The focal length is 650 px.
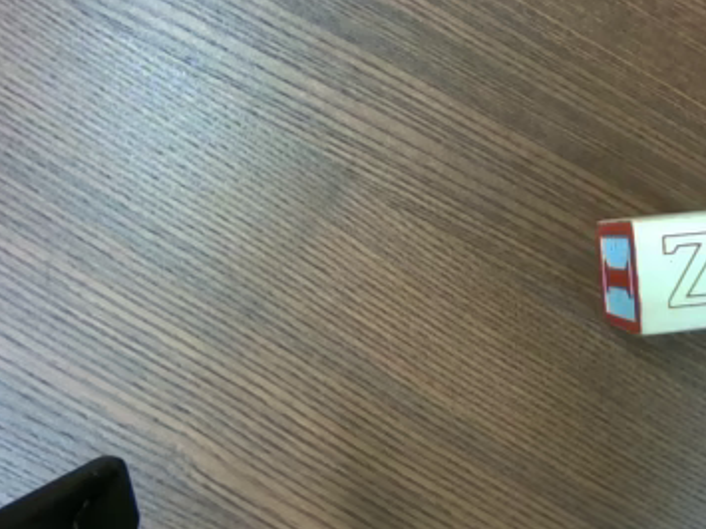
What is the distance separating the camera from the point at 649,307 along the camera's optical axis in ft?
0.504

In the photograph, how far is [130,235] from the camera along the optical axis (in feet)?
0.633

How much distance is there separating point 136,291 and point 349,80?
85mm

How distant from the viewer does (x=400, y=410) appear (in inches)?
7.45

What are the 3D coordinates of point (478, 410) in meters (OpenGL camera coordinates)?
(0.037, -0.043, -0.188)

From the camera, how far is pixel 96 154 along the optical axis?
19.3 cm

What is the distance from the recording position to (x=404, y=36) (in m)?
0.186

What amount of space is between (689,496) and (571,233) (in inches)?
3.51

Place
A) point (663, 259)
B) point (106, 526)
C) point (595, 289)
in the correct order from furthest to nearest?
point (595, 289) → point (663, 259) → point (106, 526)

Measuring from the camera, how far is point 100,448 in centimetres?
19.5

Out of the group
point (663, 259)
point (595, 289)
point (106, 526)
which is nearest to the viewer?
point (106, 526)

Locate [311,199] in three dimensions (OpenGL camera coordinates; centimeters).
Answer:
(-1.1, 1.8, -18.9)

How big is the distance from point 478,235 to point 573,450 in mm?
71

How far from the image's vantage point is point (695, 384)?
183 mm

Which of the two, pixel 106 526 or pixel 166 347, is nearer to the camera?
pixel 106 526

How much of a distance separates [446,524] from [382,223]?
9.1 centimetres

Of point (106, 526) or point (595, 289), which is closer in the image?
point (106, 526)

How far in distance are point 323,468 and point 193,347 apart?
0.051m

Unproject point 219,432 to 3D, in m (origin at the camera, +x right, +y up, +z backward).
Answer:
(-0.037, -0.048, -0.193)

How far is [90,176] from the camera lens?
0.193 meters

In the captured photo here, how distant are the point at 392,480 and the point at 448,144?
100 millimetres

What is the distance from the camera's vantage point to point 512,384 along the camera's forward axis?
7.35 inches

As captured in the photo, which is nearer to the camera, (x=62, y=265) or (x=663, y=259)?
(x=663, y=259)
